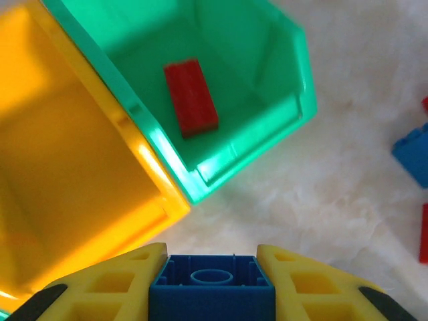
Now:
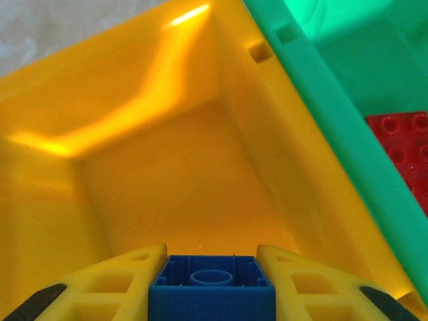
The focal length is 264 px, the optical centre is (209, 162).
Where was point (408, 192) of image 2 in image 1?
[118, 71]
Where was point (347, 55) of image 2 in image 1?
[160, 40]
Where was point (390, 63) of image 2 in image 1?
[187, 40]
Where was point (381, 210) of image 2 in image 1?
[106, 82]
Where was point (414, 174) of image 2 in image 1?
[191, 92]
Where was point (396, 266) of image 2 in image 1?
[116, 105]
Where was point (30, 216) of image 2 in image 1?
out of view
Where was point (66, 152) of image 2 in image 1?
out of view
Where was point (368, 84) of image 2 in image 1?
[175, 54]
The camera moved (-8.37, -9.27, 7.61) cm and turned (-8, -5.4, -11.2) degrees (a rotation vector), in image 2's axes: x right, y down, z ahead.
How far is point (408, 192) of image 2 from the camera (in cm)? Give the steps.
Same point in image 1: (118, 71)
Lens distortion: small
Corrected for the turn = (118, 71) rotated by (8, 5.4, 11.2) degrees = (164, 16)
Shift in x = 164 − 408 = -244 px
Pixels from centre = 164 − 209 = -45 px
Depth = (focal length × move right − pixels from centre × move ahead) ÷ shift = (264 × (-8.37) − (-45) × 7.61) ÷ (-244) = (-2209.68 − (-342.45)) ÷ (-244) = -1867.23 ÷ (-244) = 7.7 cm
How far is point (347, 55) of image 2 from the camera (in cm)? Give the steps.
Same point in image 1: (160, 40)
Lens distortion: small
Corrected for the turn = (160, 40) rotated by (8, 5.4, 11.2) degrees = (212, -12)
Shift in x = 212 − 347 = -135 px
Pixels from centre = 212 − 209 = 3 px
Depth = (focal length × move right − pixels from centre × move ahead) ÷ shift = (264 × (-8.37) − 3 × 7.61) ÷ (-135) = (-2209.68 − 22.83) ÷ (-135) = -2232.51 ÷ (-135) = 16.5 cm
